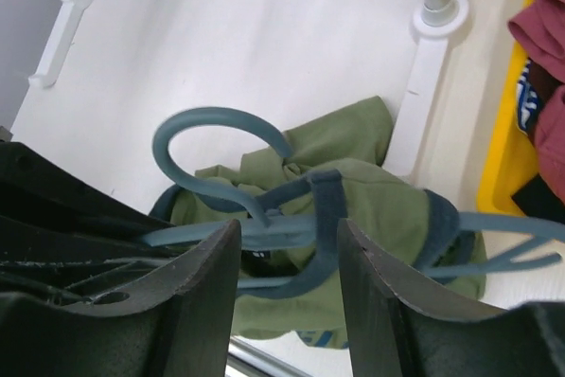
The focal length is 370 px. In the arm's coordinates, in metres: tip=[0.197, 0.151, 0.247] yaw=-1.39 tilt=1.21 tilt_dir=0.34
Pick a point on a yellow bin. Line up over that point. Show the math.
Yellow bin: at (511, 163)
Spot straight below the gripper: (322, 239)
Offset right in the image: about 0.120 m
Offset up in the image: about 0.083 m
Image right, in the arm's axes = (cos(yaw), sin(yaw)) = (cos(-1.39), sin(-1.39)) = (0.180, -0.984)
Image up, in the arm's axes = (-sin(yaw), cos(yaw)) = (0.984, 0.180)
Move = offset right * image right + offset up * image up = 0.120 * (0.180, -0.984) + 0.083 * (0.984, 0.180) = (0.103, -0.103) m
New position = tip + move = (0.197, 0.151) + (0.103, -0.103) = (0.300, 0.048) m
Distance to move = sqrt(0.103^2 + (-0.103)^2) = 0.146 m
Lined up before the move (within 0.02 m)? 0.146 >= 0.02, so no
